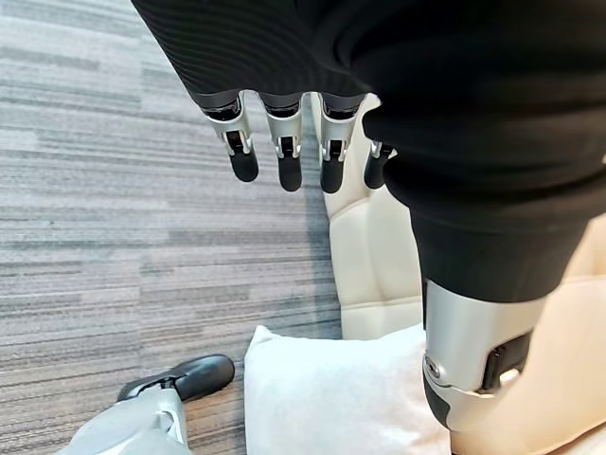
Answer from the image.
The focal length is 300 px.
i need the depth for the surface at [227, 354]
It's roughly 0.574 meters from the lens.
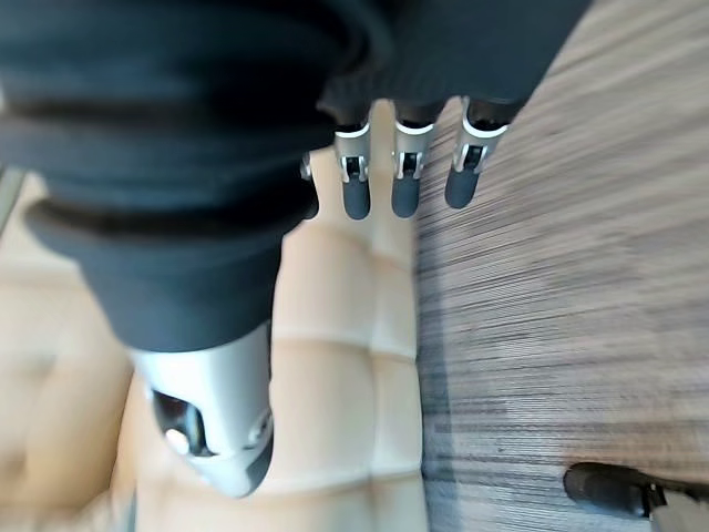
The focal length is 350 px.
i need the depth for the surface at [569, 272]
It's roughly 0.600 meters from the lens.
